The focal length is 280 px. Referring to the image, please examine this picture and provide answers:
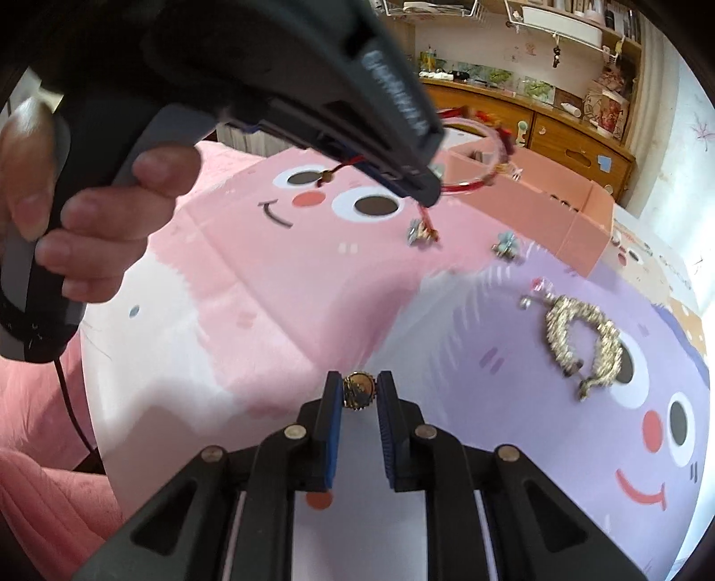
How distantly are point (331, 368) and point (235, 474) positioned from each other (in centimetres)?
9.0

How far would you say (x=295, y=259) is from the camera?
0.20 m

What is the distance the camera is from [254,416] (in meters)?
0.13

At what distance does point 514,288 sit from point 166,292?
281 millimetres

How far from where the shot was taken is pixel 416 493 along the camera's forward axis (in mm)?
104

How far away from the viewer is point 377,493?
10.6cm

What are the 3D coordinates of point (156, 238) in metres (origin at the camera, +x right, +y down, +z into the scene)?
(-0.241, -0.083, 0.253)

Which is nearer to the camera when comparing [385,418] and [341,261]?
[385,418]

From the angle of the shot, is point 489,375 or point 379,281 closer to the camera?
point 489,375

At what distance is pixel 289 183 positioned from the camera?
11.47 inches

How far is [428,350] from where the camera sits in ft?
0.50

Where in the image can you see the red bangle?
(476, 183)

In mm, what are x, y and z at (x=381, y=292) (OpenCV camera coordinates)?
(15, -10, 179)

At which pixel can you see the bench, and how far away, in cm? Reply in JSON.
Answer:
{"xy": [268, 286], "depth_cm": 18.9}

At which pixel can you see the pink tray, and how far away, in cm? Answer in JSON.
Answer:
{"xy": [559, 210], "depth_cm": 17.1}

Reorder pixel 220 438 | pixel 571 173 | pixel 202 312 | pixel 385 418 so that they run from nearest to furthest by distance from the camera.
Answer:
pixel 385 418 → pixel 220 438 → pixel 202 312 → pixel 571 173

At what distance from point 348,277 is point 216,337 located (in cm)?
10.0

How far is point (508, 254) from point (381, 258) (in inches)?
4.07

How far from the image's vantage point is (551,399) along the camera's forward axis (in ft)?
0.41

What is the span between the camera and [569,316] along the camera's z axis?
151 mm
